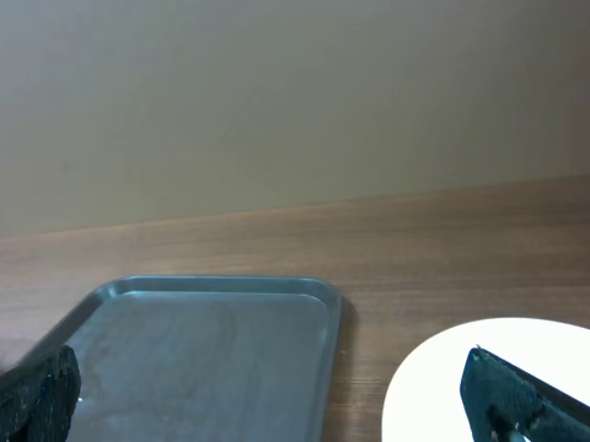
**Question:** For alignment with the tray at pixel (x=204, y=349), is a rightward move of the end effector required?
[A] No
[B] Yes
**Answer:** A

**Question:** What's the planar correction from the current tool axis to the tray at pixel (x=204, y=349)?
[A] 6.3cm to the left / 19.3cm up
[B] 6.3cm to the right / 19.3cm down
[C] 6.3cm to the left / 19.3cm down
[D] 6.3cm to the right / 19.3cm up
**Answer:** C

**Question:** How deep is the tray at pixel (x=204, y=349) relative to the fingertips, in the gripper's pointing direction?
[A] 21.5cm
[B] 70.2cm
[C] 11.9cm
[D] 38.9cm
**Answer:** A

